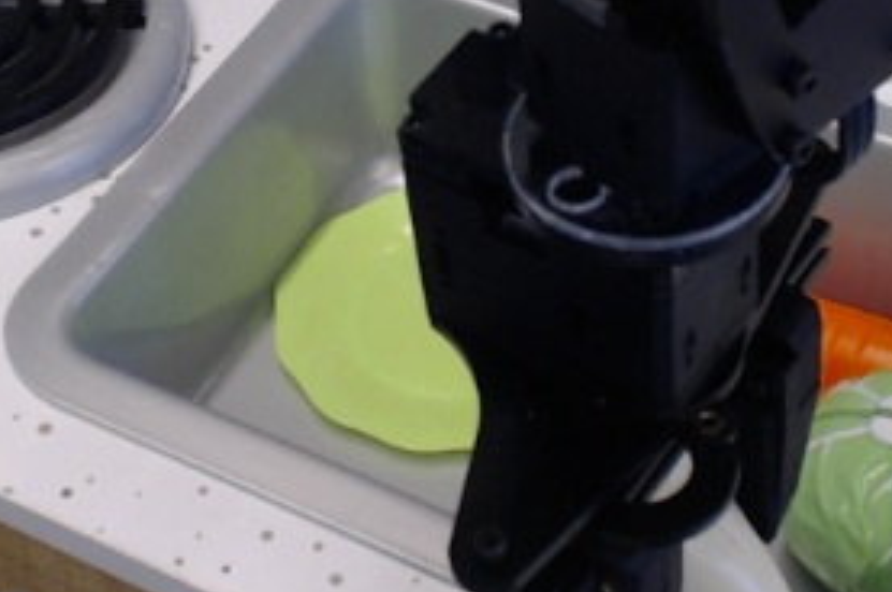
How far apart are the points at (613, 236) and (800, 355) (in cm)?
7.6
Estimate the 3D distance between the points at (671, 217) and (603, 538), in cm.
6.2
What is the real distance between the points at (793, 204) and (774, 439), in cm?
4.7
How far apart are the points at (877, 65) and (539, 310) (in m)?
0.07
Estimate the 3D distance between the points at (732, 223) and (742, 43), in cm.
3.6
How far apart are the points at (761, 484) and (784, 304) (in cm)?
4.6
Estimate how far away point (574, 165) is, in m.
0.27
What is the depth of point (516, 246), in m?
0.29
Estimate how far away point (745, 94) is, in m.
0.24
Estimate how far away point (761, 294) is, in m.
0.31
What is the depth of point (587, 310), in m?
0.29
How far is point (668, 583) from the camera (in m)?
0.31
